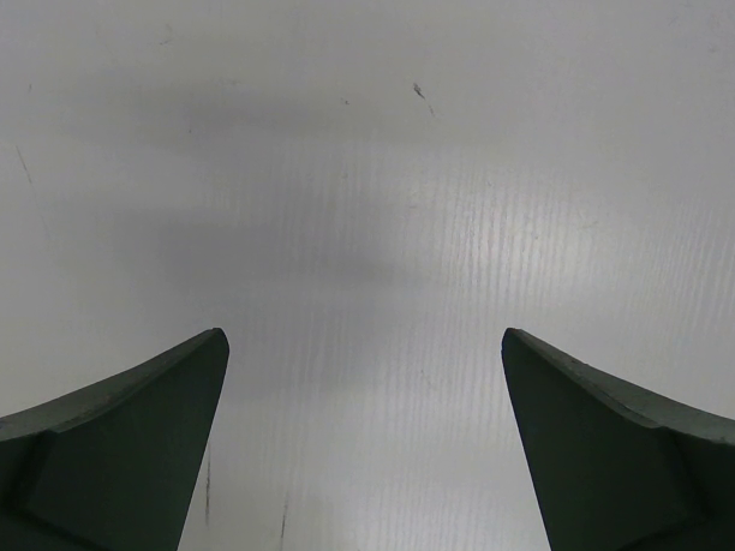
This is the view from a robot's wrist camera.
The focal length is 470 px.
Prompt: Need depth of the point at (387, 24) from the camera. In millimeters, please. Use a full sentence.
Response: The camera is separated from the point at (387, 24) by 208 mm.

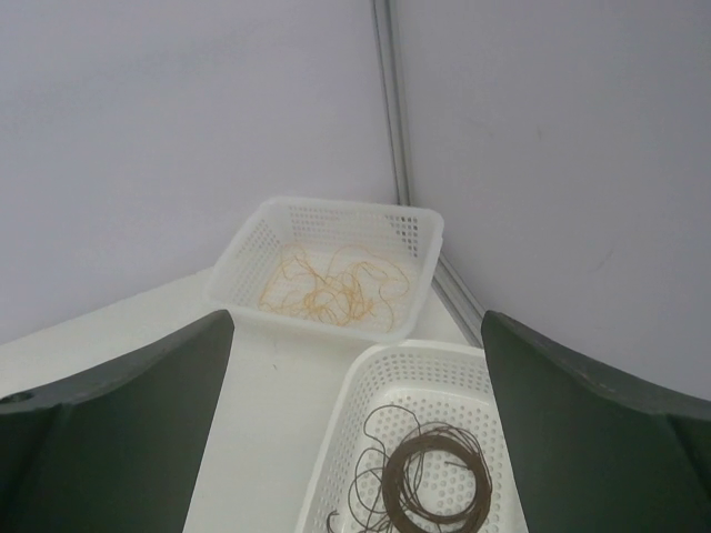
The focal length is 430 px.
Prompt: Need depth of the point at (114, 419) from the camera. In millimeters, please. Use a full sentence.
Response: The camera is separated from the point at (114, 419) by 79 mm.

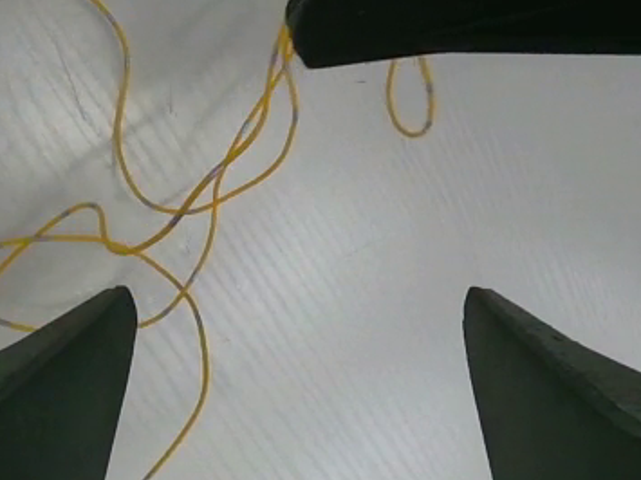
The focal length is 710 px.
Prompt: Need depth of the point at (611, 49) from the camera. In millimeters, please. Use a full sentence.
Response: The camera is separated from the point at (611, 49) by 120 mm.

